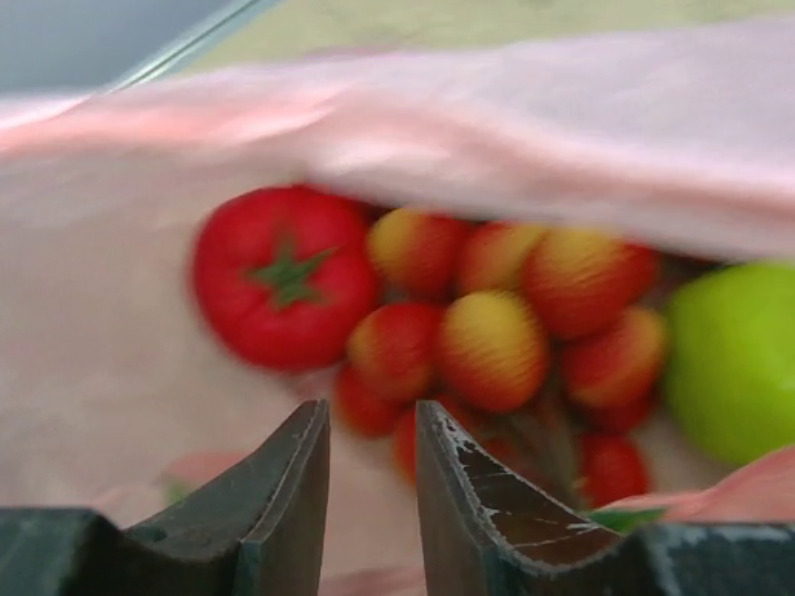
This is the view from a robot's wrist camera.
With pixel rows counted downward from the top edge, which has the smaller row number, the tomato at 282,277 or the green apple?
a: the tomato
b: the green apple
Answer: a
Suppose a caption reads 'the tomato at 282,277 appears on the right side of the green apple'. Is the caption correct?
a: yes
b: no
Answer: b
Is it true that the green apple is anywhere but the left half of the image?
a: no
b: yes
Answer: b
